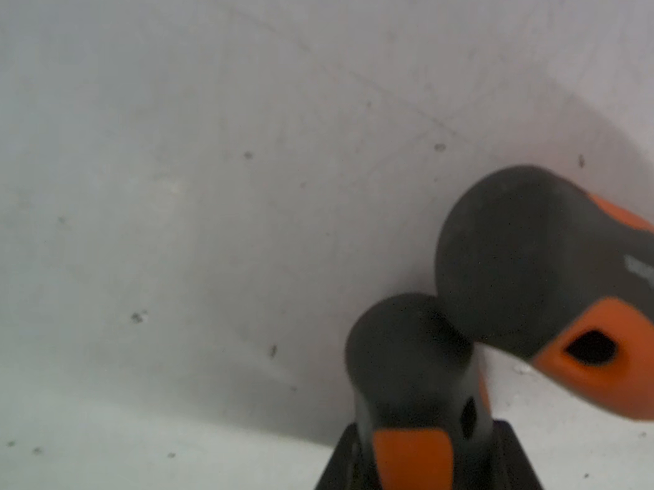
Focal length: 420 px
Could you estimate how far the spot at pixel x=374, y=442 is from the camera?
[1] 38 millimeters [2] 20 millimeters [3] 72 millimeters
3
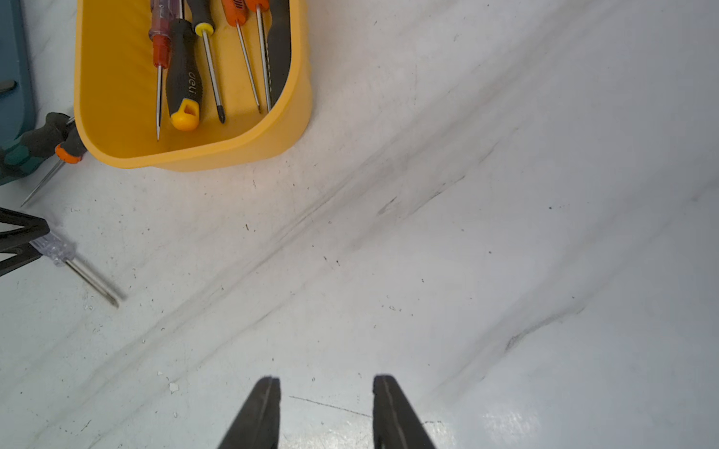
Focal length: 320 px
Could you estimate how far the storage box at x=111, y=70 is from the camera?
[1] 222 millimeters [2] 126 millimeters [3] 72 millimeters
1
